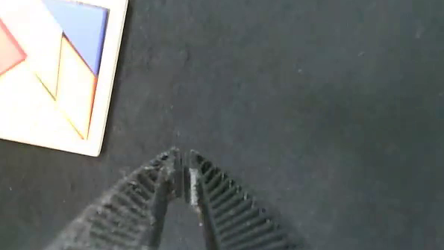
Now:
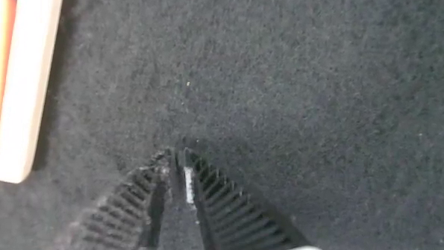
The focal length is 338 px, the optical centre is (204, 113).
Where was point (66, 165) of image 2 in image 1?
[117, 148]
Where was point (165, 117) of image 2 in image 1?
[162, 121]
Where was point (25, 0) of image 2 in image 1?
[99, 74]
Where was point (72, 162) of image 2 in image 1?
[119, 146]
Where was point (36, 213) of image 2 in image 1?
[103, 174]
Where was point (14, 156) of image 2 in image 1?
[95, 143]
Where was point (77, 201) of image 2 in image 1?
[123, 166]
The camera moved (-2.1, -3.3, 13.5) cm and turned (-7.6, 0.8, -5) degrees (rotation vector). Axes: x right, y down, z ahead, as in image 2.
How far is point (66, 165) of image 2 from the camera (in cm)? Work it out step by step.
Match in image 1: (117, 148)
Lens distortion: small
With the camera's turn undone = (117, 148) rotated by (7.6, -0.8, 5) degrees = (111, 95)
Shift in y = 95 - 165 = -70 px
Pixels from centre = 95 - 113 = -18 px
Depth = (focal length * move down - pixels from centre * move ahead) / shift = (338 * (-3.3) - (-18) * 13.5) / (-70) = (-1115.4 - (-243)) / (-70) = -872.4 / (-70) = 12.5 cm
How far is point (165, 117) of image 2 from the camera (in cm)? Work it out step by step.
Match in image 1: (162, 121)
Lens distortion: small
With the camera's turn undone = (162, 121) rotated by (7.6, -0.8, 5) degrees = (158, 72)
Shift in y = 72 - 117 = -45 px
Pixels from centre = 72 - 113 = -41 px
Depth = (focal length * move down - pixels from centre * move ahead) / shift = (338 * (-3.3) - (-41) * 13.5) / (-45) = (-1115.4 - (-553.5)) / (-45) = -561.9 / (-45) = 12.5 cm
